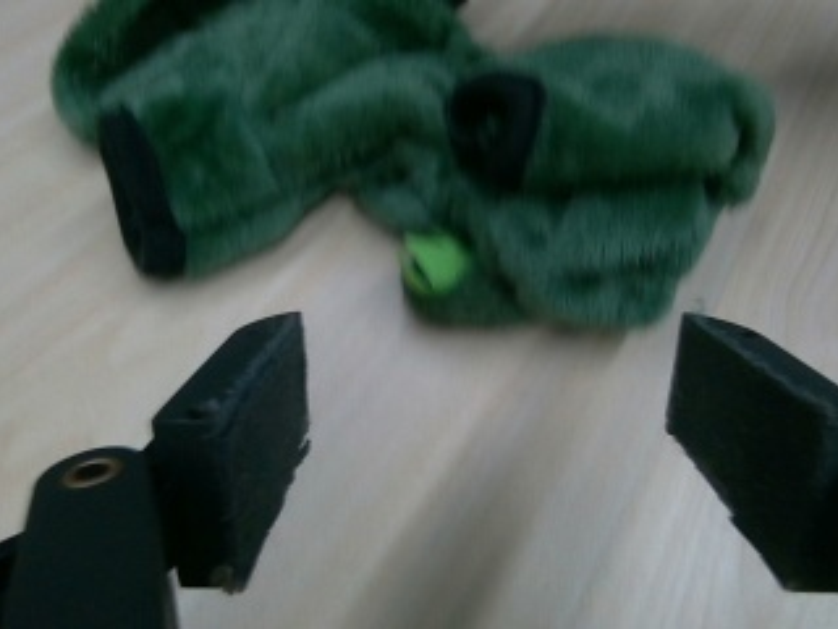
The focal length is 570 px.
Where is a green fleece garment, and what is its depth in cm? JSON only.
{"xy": [553, 163], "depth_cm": 15.6}
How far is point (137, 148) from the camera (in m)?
0.162
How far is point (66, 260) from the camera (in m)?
0.186
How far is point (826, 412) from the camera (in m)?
0.067
